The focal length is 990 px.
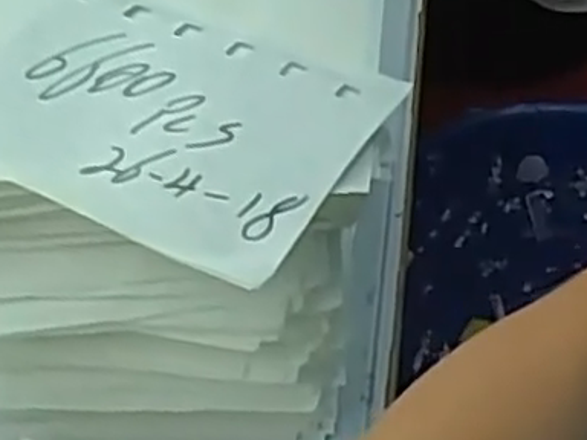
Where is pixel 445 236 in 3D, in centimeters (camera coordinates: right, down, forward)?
(18.5, 1.9, 119.4)

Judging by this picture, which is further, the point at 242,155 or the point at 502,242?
the point at 502,242

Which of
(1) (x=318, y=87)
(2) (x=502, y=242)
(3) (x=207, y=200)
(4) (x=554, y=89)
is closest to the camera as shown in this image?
(3) (x=207, y=200)

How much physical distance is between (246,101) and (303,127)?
1.44 inches

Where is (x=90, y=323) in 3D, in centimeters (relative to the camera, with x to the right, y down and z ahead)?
(-11.0, 5.7, 57.1)

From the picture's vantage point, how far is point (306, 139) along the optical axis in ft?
1.846

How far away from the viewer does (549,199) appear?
3.832 feet

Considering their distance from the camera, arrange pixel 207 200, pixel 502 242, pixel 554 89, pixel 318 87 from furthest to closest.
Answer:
pixel 554 89 → pixel 502 242 → pixel 318 87 → pixel 207 200

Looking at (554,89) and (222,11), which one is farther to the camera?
(554,89)

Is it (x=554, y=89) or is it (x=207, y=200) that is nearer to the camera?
(x=207, y=200)

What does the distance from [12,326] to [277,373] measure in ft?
0.478

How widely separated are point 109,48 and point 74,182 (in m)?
0.113

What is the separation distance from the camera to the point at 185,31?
0.629m

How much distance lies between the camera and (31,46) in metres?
0.626

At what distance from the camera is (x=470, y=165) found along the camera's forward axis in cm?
111.7

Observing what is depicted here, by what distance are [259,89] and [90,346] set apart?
0.572ft

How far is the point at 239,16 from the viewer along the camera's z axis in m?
0.626

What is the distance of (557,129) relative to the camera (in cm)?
109.3

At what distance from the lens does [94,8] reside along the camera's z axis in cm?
64.4

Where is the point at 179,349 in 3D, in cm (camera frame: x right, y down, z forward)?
(-6.2, 7.2, 57.4)

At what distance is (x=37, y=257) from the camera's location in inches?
22.69

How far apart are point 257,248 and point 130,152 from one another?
0.323 feet
